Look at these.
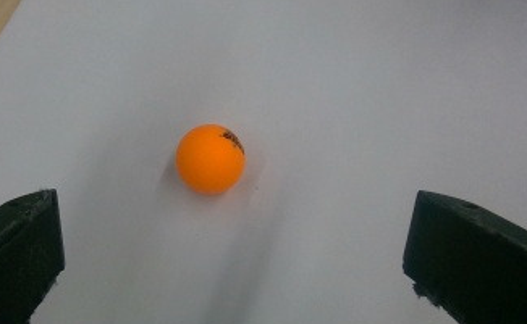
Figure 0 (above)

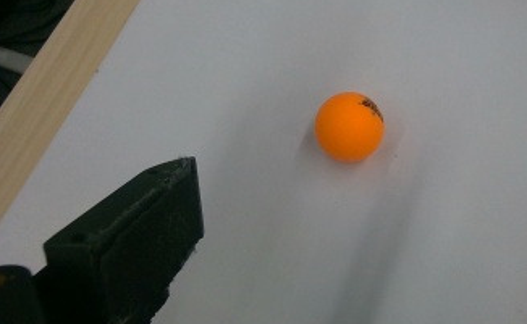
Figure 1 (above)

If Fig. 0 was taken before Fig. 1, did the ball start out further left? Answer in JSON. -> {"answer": "yes"}
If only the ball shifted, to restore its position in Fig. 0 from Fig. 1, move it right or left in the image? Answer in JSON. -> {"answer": "left"}
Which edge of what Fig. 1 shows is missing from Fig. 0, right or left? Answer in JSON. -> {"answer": "left"}
